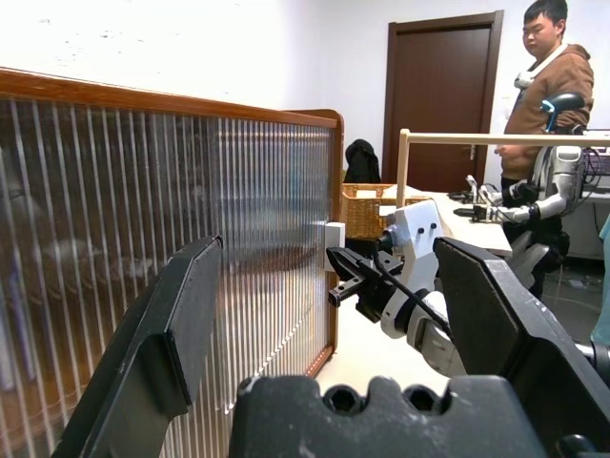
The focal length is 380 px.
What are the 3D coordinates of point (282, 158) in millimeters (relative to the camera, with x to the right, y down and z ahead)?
(-21, -66, 344)

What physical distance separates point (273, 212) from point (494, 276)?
268 mm

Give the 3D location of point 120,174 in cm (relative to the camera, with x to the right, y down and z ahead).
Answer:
(-9.7, -3.0, 19.5)

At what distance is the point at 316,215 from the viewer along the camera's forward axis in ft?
1.412

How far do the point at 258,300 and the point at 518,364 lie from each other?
0.911 feet

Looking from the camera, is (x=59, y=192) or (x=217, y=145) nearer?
(x=59, y=192)

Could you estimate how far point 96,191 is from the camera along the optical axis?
18.4 centimetres

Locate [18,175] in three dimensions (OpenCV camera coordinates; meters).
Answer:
(-0.118, -0.023, 0.153)

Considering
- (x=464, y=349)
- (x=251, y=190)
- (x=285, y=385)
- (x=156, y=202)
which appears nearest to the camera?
(x=285, y=385)

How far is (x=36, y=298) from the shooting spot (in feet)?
0.544

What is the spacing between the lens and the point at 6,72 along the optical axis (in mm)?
137

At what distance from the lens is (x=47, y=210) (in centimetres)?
16.5

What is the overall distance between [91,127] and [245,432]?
173 mm

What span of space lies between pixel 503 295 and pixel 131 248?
7.43 inches

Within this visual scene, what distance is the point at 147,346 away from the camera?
67 mm

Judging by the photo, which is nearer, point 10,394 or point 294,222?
point 10,394

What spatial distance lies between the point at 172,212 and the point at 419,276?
21.7cm

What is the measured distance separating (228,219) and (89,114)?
126mm

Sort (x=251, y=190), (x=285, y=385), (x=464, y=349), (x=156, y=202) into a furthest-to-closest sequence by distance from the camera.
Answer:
1. (x=251, y=190)
2. (x=156, y=202)
3. (x=464, y=349)
4. (x=285, y=385)

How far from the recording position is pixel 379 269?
0.360 m

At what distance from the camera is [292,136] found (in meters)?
0.357

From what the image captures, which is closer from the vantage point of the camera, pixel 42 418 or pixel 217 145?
pixel 42 418

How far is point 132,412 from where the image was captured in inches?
2.55
